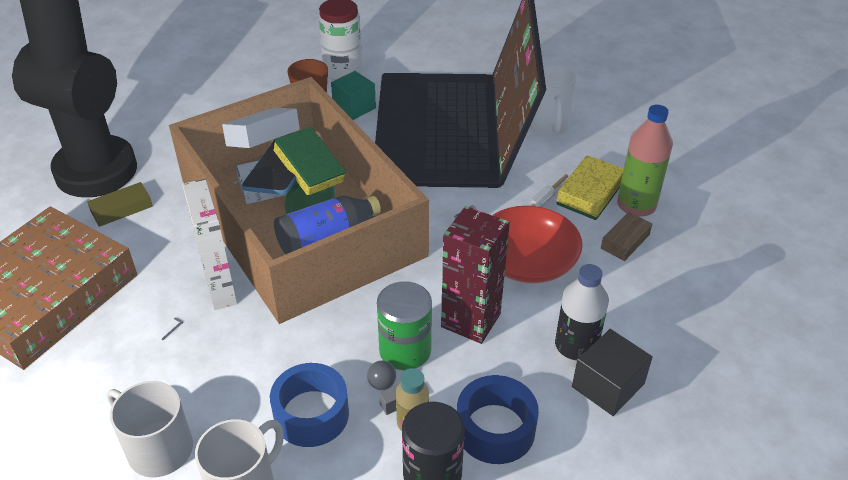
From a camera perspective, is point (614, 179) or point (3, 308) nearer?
point (3, 308)

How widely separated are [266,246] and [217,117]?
24.2 cm

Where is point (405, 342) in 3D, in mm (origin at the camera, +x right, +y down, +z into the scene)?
(-25, 137, 1171)

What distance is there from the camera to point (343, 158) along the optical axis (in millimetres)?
1508

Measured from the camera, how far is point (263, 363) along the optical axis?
4.024 ft

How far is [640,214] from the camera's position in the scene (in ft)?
4.731

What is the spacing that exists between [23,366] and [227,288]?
296mm

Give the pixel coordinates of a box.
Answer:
(611, 371)

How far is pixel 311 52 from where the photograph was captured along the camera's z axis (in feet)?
5.894

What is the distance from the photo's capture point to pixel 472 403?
1.149 meters

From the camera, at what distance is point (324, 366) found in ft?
3.817

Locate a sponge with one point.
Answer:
(309,160)

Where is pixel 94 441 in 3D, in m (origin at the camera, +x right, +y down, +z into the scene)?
(-0.428, 0.262, 1.135)

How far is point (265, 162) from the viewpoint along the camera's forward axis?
1.386 metres

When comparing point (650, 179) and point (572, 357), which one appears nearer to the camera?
point (572, 357)

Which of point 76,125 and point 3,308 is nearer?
point 3,308

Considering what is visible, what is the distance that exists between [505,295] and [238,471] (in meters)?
0.468

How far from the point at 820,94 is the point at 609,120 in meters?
0.431

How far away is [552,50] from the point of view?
5.921 ft
